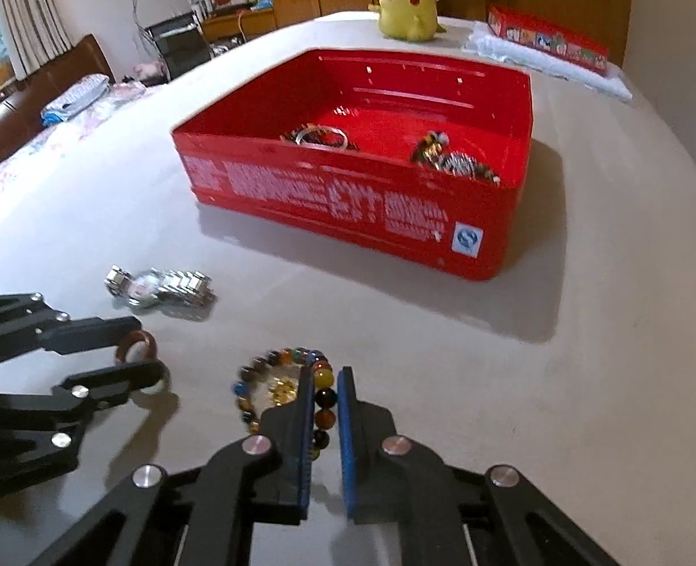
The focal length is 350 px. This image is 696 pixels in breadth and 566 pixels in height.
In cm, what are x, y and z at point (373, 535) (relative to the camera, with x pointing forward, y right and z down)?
(12.0, 1.2, 10.5)

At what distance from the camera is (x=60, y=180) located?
0.368 metres

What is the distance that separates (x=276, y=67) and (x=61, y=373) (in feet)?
1.108

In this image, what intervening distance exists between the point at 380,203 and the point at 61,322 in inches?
7.51

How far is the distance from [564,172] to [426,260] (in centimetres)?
19.2

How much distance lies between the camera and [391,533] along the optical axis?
0.120 metres

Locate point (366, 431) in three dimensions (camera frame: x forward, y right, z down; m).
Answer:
(0.090, 0.005, 0.040)

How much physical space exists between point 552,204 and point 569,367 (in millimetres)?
141

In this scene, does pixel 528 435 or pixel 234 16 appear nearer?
pixel 528 435

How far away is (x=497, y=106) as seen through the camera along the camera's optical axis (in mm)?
306

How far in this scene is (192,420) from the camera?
156 mm

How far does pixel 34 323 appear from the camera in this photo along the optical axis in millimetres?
131

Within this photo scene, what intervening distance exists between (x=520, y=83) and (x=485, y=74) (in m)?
0.037

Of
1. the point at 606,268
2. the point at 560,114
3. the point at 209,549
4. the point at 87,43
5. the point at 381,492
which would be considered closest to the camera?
the point at 209,549

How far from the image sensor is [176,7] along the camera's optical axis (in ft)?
7.191

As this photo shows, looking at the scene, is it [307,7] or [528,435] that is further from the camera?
[307,7]

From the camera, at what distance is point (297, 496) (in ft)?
0.223

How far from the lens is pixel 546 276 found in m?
0.199

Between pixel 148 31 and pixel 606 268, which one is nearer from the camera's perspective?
pixel 606 268

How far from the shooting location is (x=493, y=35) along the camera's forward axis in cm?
56.7

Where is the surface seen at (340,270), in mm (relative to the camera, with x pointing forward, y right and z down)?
(213, -4, -7)

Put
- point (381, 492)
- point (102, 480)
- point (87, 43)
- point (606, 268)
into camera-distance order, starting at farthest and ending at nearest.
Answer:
point (87, 43)
point (606, 268)
point (102, 480)
point (381, 492)

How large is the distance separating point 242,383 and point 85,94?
243.2 centimetres
